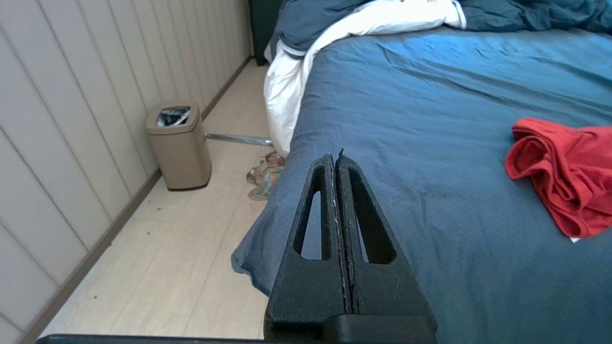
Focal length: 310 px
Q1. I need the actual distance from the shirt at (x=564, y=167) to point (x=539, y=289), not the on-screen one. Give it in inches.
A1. About 5.8 inches, straight-line.

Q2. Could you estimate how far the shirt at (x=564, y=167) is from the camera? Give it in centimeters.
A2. 35.4 centimeters.

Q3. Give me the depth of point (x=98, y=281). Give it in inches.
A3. Somewhere near 34.6 inches.

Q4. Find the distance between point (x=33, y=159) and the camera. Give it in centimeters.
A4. Roughly 73.6 centimeters from the viewpoint.

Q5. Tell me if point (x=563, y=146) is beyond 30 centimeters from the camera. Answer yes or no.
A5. Yes.

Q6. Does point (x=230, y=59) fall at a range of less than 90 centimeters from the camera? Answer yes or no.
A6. No.

